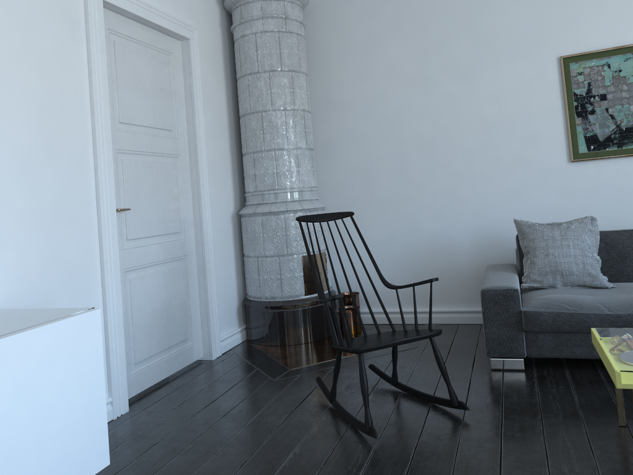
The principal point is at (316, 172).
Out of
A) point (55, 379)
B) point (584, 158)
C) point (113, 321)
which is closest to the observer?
point (55, 379)

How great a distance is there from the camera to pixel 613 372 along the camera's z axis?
1.98m

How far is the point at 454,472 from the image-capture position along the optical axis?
6.91 ft

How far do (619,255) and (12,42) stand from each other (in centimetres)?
381

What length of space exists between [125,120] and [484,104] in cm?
273

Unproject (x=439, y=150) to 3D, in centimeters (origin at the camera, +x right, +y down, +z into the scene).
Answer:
(101, -18, 447)

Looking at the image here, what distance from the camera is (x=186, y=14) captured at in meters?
4.07

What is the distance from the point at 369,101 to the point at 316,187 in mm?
878

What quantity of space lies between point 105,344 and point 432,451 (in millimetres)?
1785

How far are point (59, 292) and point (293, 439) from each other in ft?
4.41

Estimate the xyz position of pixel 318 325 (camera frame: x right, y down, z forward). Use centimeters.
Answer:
(1, 118, 422)

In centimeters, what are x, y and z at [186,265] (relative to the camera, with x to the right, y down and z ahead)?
(-92, 66, 386)

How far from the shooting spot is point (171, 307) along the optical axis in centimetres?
364

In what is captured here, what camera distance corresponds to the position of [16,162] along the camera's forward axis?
2.53 meters

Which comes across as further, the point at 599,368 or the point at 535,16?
the point at 535,16

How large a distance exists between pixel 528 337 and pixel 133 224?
8.04 feet

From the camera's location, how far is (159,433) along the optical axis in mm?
2706

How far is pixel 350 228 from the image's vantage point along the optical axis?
4.71 meters

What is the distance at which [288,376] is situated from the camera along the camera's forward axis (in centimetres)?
342

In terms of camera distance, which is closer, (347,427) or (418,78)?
(347,427)

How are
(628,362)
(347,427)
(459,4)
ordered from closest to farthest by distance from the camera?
1. (347,427)
2. (459,4)
3. (628,362)

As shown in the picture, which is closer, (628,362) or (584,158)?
(584,158)

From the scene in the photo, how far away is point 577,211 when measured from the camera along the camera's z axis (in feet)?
13.5
